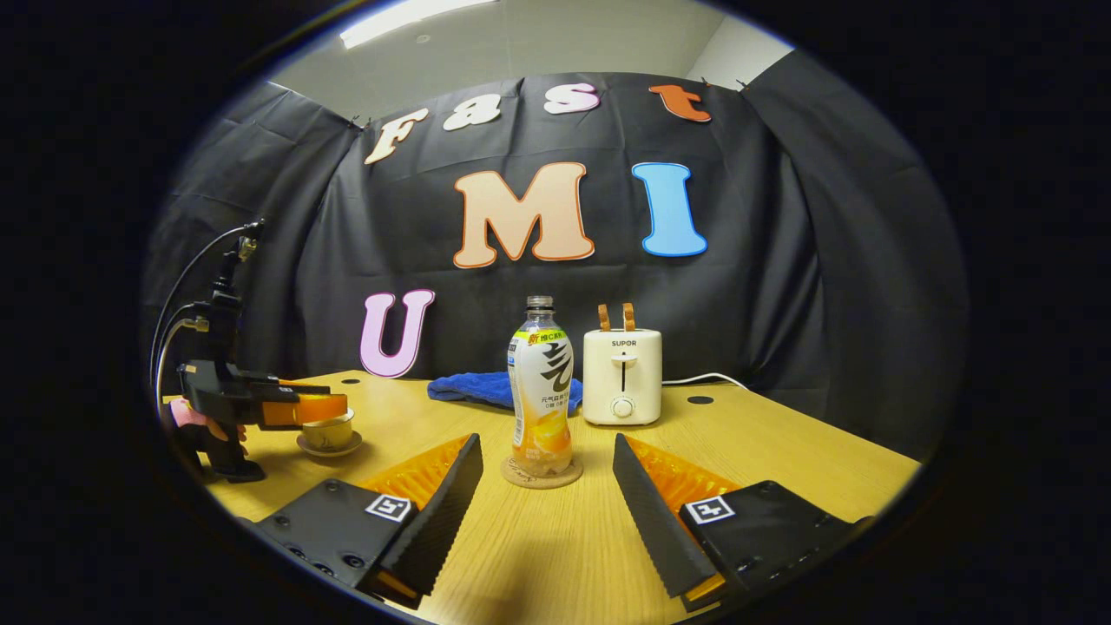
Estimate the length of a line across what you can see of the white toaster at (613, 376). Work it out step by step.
True span: about 12.6 cm
Endpoints: (582, 376), (661, 376)
Span in the image = 661 - 582 = 79 px
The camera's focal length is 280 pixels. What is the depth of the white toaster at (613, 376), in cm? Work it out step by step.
Depth = focal length * true span / span in the image = 280 * 12.6 / 79 = 44.7 cm
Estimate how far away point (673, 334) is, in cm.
64.5
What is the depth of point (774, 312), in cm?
55.4
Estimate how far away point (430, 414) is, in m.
0.468
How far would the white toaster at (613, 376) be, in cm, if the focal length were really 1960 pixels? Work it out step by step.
Depth = focal length * true span / span in the image = 1960 * 12.6 / 79 = 312.6 cm
